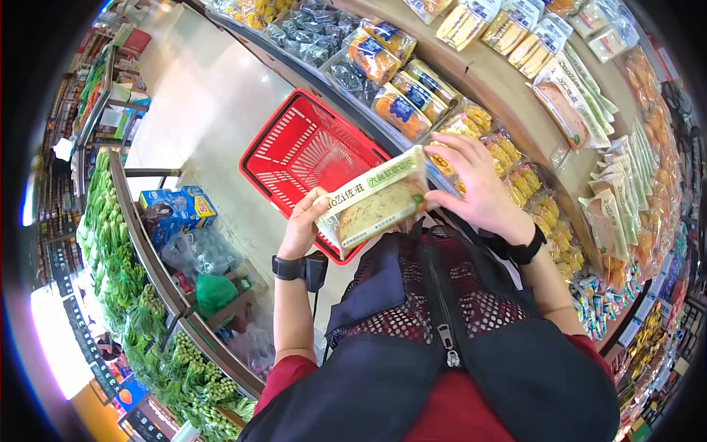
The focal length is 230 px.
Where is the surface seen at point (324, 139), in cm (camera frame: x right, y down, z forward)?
(-19.1, -36.0, 83.9)

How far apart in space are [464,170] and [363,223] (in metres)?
0.166

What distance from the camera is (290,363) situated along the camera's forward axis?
0.260m

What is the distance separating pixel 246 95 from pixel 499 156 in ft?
5.769

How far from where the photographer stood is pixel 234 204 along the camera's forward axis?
152.5 centimetres

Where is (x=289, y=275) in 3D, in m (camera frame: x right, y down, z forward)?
(-0.136, 0.075, 0.353)

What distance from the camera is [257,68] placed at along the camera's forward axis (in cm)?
125.3

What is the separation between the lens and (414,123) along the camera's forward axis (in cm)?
44.0

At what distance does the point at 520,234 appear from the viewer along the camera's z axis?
23.7 centimetres

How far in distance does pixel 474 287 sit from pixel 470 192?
111 mm

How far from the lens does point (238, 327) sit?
4.163 ft

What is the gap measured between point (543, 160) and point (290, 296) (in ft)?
1.825

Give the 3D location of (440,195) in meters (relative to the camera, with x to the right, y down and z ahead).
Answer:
(0.086, -0.043, 0.273)

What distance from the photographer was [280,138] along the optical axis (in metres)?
0.687

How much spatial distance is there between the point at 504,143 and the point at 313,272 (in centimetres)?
49.5

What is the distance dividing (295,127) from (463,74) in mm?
576

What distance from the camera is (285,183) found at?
75.9 cm

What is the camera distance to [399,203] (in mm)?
340
